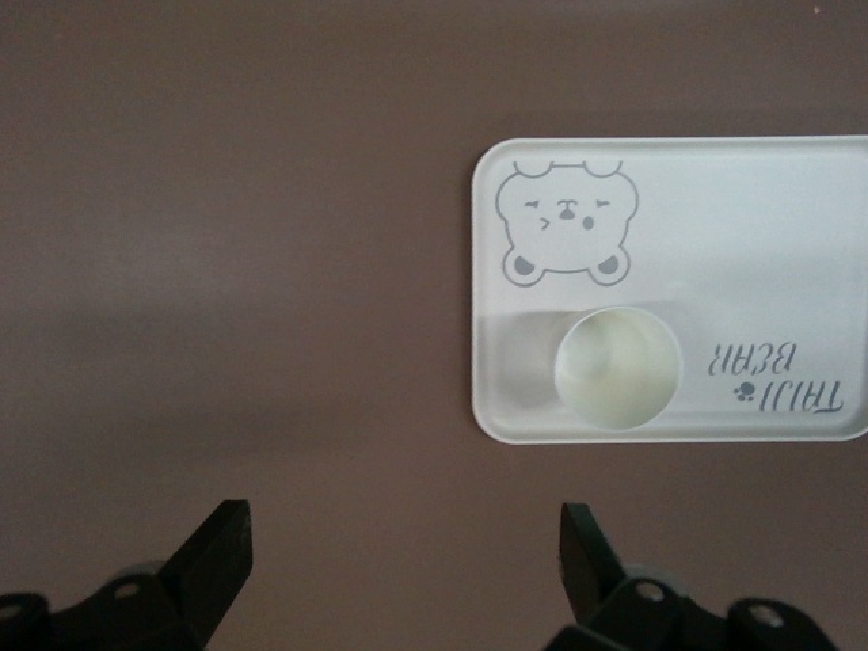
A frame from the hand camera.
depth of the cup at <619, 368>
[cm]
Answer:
39.3 centimetres or so.
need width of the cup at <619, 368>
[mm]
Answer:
Close to 94 millimetres.
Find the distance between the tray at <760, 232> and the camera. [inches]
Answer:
Maybe 15.1 inches.
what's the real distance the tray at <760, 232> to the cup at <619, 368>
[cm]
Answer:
Approximately 14.3 centimetres.
